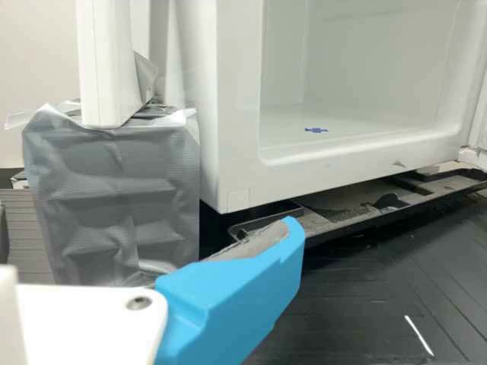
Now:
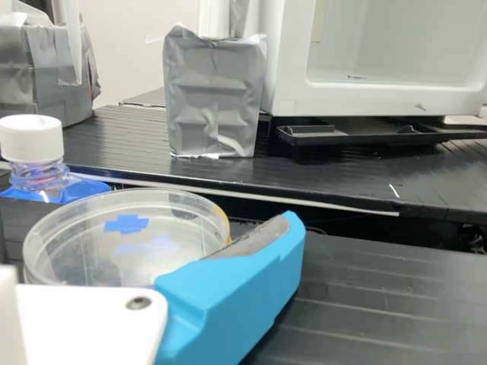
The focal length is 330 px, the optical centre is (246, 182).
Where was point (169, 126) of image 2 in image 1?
[53, 264]
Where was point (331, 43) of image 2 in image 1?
[273, 81]
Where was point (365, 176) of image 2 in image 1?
[366, 297]
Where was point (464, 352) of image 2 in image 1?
out of view
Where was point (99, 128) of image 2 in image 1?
out of view
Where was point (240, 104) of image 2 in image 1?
[169, 211]
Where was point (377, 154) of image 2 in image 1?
[363, 239]
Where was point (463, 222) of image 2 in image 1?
out of view
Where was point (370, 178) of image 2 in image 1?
[374, 302]
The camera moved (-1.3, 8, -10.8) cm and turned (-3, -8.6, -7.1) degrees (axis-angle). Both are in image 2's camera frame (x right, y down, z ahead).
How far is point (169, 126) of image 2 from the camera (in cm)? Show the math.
Same point in image 1: (53, 264)
Lens distortion: small
Without the rotation = (53, 264) rotated by (3, 8.6, 7.1) degrees = (109, 221)
Shift in y = 221 − 126 = 95 px
Pixels from centre = 221 − 182 = 39 px
Depth = (focal length × move down − pixels from centre × move ahead) / shift = (330 × 8 − 39 × (-10.8)) / 95 = (2640 − (-421.2)) / 95 = 3061.2 / 95 = 32.2 cm
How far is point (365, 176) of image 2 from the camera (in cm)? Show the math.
Same point in image 1: (366, 297)
Lens distortion: small
Without the rotation = (366, 297) rotated by (3, 8.6, 7.1) degrees = (407, 302)
Shift in y = 302 − 176 = 126 px
Pixels from centre = 302 − 182 = 120 px
Depth = (focal length × move down − pixels from centre × move ahead) / shift = (330 × 8 − 120 × (-10.8)) / 126 = (2640 − (-1296)) / 126 = 3936 / 126 = 31.2 cm
